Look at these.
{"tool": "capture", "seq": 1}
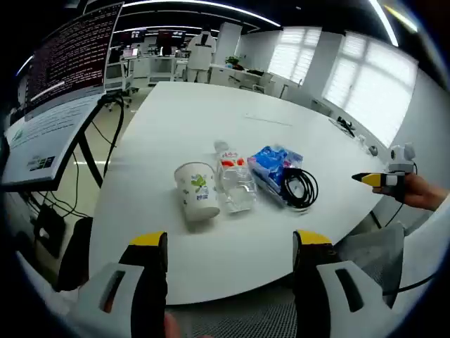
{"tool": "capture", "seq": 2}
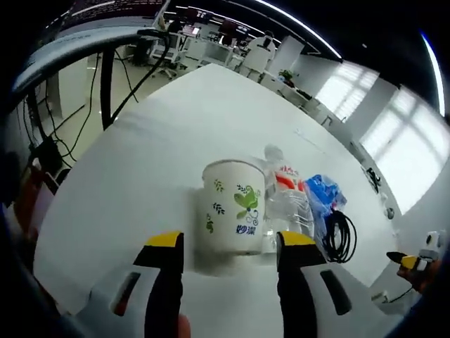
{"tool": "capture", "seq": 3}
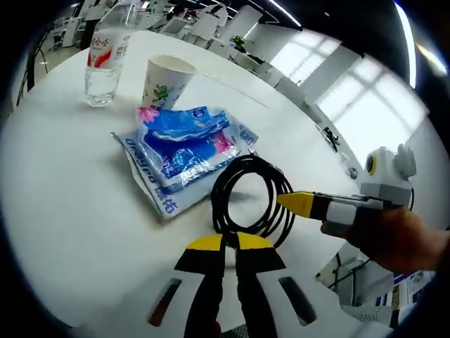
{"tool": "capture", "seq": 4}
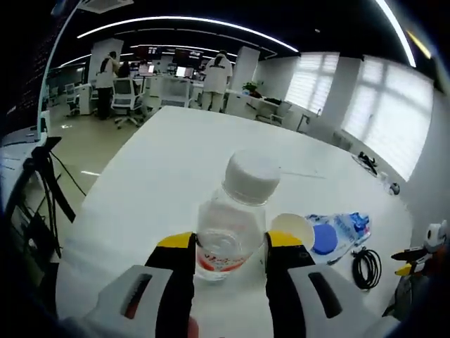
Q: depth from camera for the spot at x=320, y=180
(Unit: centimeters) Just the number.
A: 51
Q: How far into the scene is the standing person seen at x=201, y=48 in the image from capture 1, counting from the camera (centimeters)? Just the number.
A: 198
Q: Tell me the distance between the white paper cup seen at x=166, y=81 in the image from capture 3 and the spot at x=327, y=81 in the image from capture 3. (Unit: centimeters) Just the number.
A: 339
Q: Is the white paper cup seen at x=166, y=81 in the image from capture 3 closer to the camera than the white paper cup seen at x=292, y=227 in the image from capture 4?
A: Yes
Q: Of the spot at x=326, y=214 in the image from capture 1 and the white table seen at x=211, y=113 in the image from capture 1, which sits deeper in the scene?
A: white table seen at x=211, y=113 in the image from capture 1
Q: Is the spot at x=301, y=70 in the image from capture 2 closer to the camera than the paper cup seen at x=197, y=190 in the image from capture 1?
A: No
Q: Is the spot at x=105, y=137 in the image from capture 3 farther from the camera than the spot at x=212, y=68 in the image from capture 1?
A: No
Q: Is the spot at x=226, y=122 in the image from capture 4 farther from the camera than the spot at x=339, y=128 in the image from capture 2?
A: No
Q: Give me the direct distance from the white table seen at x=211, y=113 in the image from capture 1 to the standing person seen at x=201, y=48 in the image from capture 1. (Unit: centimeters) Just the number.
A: 240
